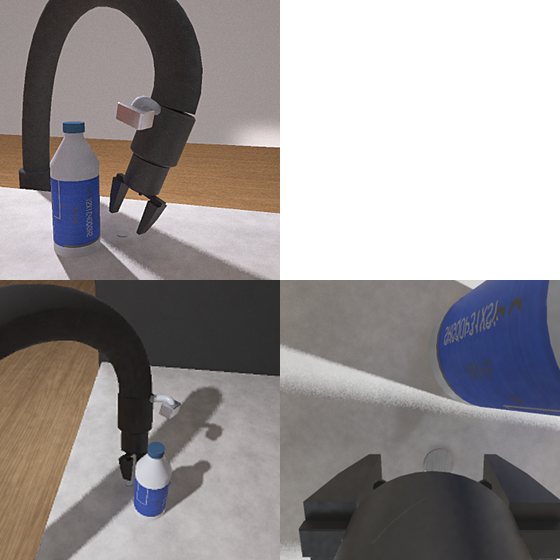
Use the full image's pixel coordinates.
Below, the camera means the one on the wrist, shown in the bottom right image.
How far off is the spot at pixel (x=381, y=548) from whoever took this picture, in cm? 6.9 centimeters.
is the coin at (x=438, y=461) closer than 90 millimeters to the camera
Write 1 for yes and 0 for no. 0
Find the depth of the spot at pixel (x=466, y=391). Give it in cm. 16.3 centimeters.
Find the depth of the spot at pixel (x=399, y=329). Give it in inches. 7.3 inches.
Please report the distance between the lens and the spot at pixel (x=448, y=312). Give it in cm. 17.2 centimeters.
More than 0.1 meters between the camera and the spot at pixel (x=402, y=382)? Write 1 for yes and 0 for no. 1
